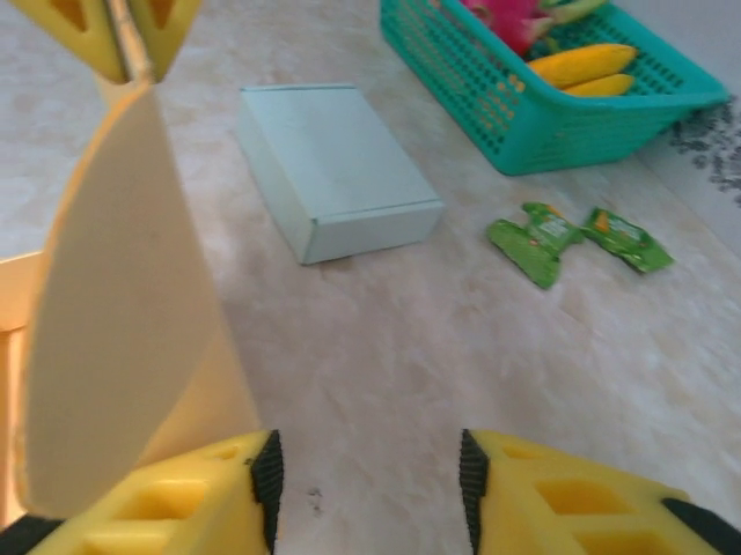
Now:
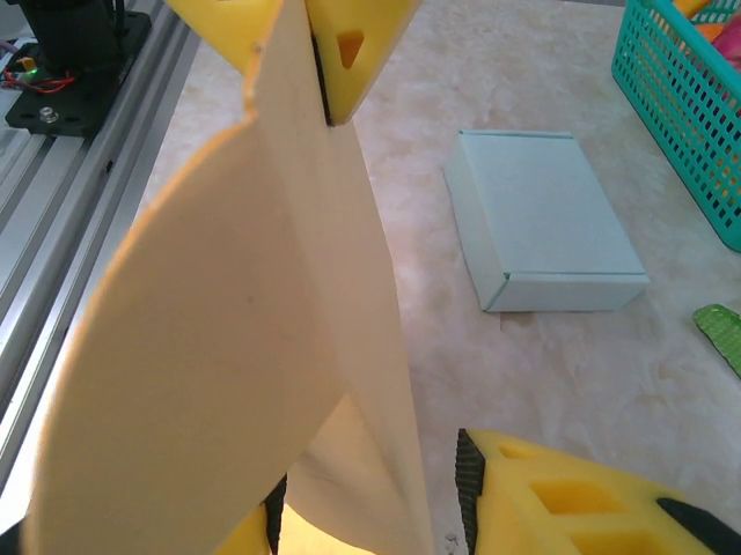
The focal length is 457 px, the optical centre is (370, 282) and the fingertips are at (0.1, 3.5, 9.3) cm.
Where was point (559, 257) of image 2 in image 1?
[362, 196]
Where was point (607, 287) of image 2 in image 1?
[410, 217]
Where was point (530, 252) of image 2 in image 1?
[334, 195]
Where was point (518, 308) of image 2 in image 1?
[335, 255]
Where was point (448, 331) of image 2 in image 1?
[270, 292]
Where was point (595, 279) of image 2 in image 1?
[398, 210]
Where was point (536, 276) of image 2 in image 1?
[344, 217]
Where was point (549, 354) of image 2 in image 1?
[372, 292]
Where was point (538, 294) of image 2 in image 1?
[350, 235]
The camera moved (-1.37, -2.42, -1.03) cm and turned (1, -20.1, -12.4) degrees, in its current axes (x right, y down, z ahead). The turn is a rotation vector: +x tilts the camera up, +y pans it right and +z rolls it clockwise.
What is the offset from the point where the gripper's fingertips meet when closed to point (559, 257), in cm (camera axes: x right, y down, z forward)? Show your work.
In image 1: (362, 196)
Lens distortion: small
Corrected for the turn = (362, 196) rotated by (-1, 20.1, 12.4) degrees = (546, 217)
Parallax in y = 217 - 257 = -40 px
Pixels from centre = 217 - 282 = -65 px
Depth = (focal length · move down - pixels from centre · move ahead) / parallax = (457 · (-2.42) - (-65) · (-1.03)) / (-40) = (-1105.94 - 66.95) / (-40) = -1172.89 / (-40) = 29.3 cm
Right of the camera = (x - centre x) · depth / focal length = (559 - 370) · 29.3 / 457 = 12.1 cm
Down from the camera = (y - centre y) · depth / focal length = (257 - 282) · 29.3 / 457 = -1.6 cm
From the fingertips = (right, down, depth) - fingertips = (12.1, -1.6, 29.3) - (0.1, 3.5, 9.3) = (12.0, -5.1, 20.0) cm
Between the fingers? no
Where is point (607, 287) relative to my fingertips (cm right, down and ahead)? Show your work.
In image 1: (410, 217)
Lens distortion: small
Corrected for the turn = (410, 217) rotated by (-1, 20.1, 12.4) degrees = (597, 249)
Parallax in y = 249 - 287 = -38 px
Pixels from centre = 249 - 282 = -33 px
Depth = (focal length · move down - pixels from centre · move ahead) / parallax = (457 · (-2.42) - (-33) · (-1.03)) / (-38) = (-1105.94 - 33.99) / (-38) = -1139.93 / (-38) = 30.0 cm
Right of the camera = (x - centre x) · depth / focal length = (607 - 370) · 30.0 / 457 = 15.6 cm
Down from the camera = (y - centre y) · depth / focal length = (287 - 282) · 30.0 / 457 = 0.3 cm
From the fingertips = (right, down, depth) - fingertips = (15.6, 0.3, 30.0) - (0.1, 3.5, 9.3) = (15.5, -3.2, 20.7) cm
Between the fingers? no
